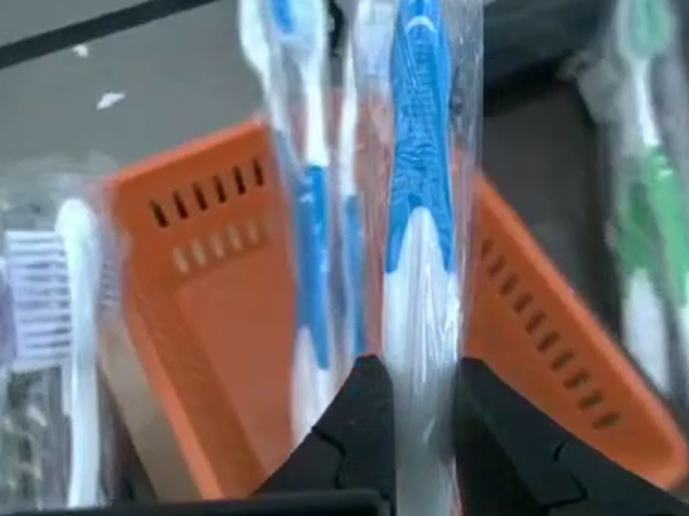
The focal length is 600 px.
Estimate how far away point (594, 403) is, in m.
0.176
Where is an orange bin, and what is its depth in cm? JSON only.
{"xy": [199, 197], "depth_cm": 19.9}
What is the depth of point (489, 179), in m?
0.257
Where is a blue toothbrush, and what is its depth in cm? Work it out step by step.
Location: (423, 305)
Edges: (384, 271), (456, 271)
Size in the image = 456 - 384 = 72 px
True size: about 1.2 cm
Depth = focal length * true size / size in the image = 600 * 1.2 / 72 = 10.0 cm
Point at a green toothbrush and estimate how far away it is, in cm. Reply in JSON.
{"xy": [667, 263], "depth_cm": 20.7}
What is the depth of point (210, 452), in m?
0.146
